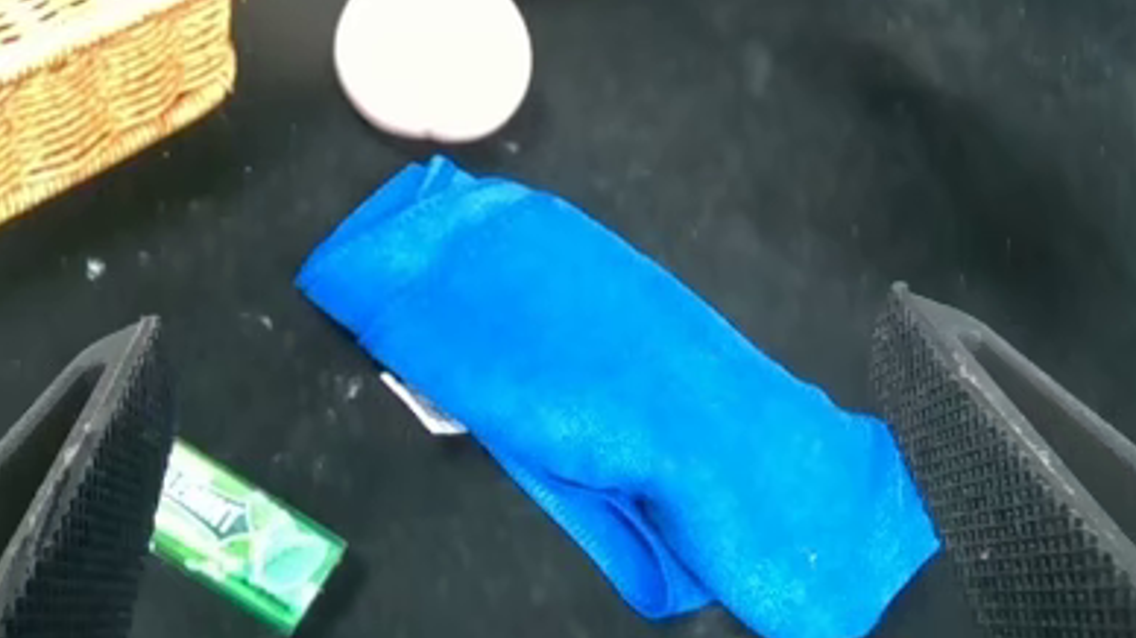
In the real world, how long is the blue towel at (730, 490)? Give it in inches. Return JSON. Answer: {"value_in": 7.7}
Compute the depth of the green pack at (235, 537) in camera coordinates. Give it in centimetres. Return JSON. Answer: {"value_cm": 26.4}
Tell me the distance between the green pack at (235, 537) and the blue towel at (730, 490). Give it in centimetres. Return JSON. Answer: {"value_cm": 13.9}
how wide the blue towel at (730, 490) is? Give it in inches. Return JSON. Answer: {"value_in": 3.1}
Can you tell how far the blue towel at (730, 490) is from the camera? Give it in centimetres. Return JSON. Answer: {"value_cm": 26.5}
